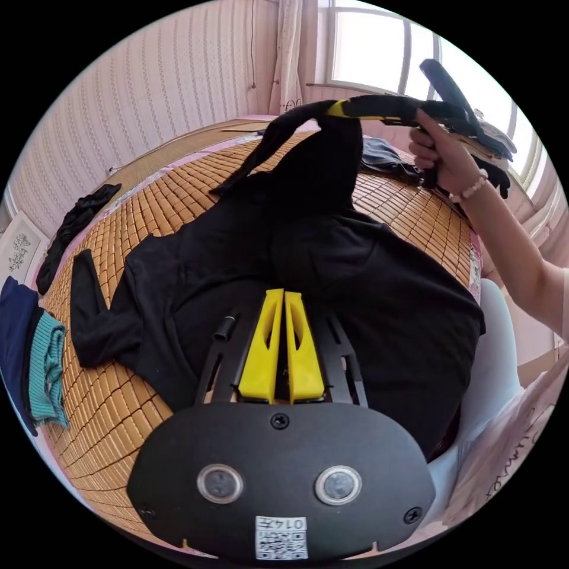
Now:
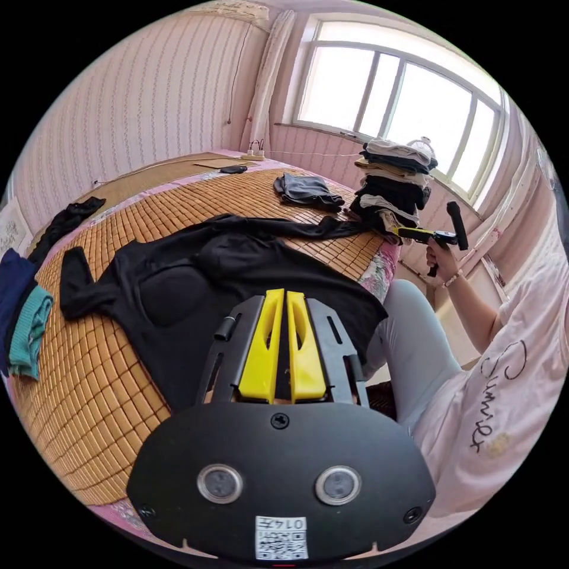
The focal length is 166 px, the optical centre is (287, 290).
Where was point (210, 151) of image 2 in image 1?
[237, 118]
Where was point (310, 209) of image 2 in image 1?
[390, 180]
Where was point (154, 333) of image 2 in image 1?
hidden
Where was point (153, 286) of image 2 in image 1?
[196, 322]
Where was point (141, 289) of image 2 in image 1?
[177, 324]
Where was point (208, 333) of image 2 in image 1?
hidden
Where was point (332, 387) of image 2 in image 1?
on the gripper
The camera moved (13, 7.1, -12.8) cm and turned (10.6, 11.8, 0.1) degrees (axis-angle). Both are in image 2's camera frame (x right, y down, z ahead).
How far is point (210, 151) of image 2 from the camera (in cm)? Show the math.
Same point in image 1: (237, 118)
Lens distortion: too large to triangulate
Depth: about 137.8 cm
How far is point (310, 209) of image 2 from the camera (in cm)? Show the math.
Same point in image 1: (390, 180)
Lens distortion: too large to triangulate
Depth: about 62.3 cm
